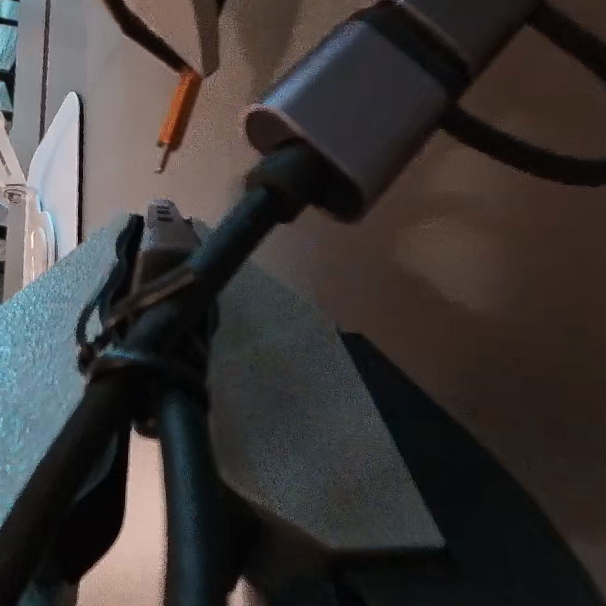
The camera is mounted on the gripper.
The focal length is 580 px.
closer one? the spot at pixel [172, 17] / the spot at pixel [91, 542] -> spot at pixel [91, 542]
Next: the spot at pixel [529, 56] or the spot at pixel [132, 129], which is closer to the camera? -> spot at pixel [529, 56]
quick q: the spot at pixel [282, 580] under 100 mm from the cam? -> yep
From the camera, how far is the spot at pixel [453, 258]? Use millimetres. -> 125
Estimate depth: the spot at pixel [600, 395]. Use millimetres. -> 104
